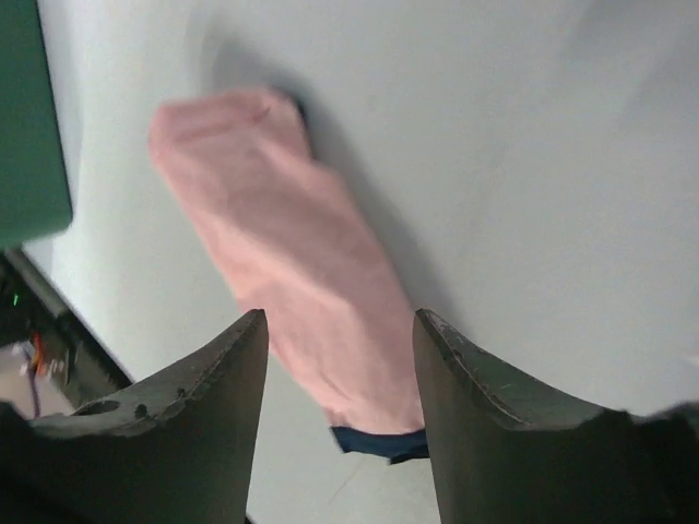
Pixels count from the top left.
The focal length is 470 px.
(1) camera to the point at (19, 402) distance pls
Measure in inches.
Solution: 27.6
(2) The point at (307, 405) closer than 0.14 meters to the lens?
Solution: no
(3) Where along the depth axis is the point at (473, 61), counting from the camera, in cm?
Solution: 18.7
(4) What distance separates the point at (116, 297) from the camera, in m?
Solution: 0.422
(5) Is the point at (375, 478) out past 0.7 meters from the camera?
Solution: no
